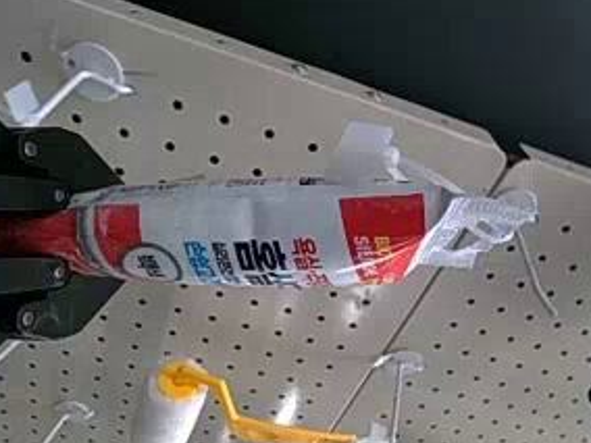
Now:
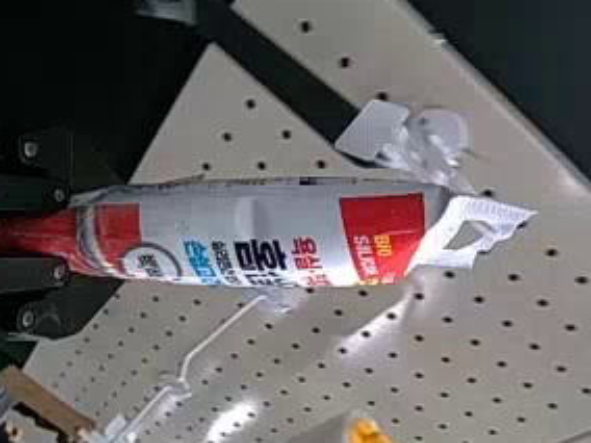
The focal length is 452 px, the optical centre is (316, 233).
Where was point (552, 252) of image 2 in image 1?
[271, 133]
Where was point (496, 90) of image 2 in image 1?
[123, 4]
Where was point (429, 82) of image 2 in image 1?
[53, 22]
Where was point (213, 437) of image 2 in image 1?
hidden
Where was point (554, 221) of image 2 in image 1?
[250, 103]
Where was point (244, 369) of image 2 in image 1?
[116, 367]
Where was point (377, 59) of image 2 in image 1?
out of view
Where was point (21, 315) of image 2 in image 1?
on the gripper
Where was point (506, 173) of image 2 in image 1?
[178, 77]
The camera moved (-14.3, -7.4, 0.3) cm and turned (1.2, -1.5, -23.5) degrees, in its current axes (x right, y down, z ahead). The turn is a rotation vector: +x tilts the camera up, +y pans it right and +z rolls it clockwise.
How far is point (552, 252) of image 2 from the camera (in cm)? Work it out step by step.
Same point in image 1: (271, 133)
Lens distortion: small
Corrected for the turn = (271, 133) rotated by (-1.2, 1.5, 23.5) degrees = (324, 136)
Parallax in x = 324 - 552 = -228 px
Pixels from centre = 324 - 316 = 8 px
Depth = (focal length × move right - pixels from centre × move ahead) / parallax = (452 × (-14.3) - 8 × 0.3) / (-228) = (-6463.6 - 2.4) / (-228) = -6466 / (-228) = 28.4 cm
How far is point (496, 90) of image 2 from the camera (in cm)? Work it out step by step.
Same point in image 1: (123, 4)
Lens distortion: small
Corrected for the turn = (123, 4) rotated by (-1.2, 1.5, 23.5) degrees = (241, -37)
Parallax in x = 241 - 496 = -255 px
Pixels from centre = 241 - 316 = -75 px
Depth = (focal length × move right - pixels from centre × move ahead) / parallax = (452 × (-14.3) - (-75) × 0.3) / (-255) = (-6463.6 - (-22.5)) / (-255) = -6441.1 / (-255) = 25.3 cm
